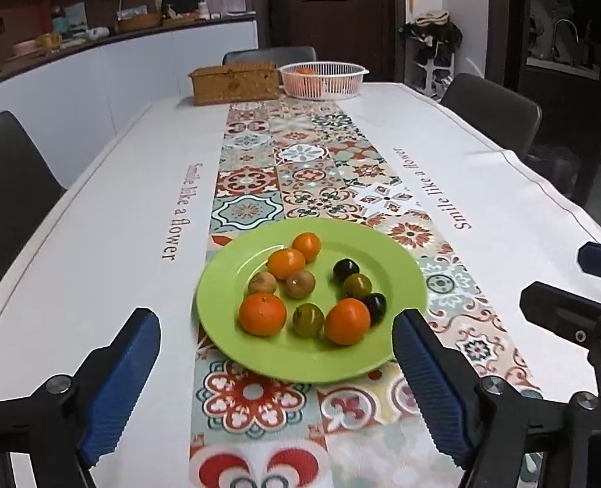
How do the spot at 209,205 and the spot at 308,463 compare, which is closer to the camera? The spot at 308,463.
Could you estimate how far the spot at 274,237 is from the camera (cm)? 40.7 cm.
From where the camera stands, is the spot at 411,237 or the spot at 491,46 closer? The spot at 411,237.
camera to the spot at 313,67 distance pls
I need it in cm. 108.3 cm.
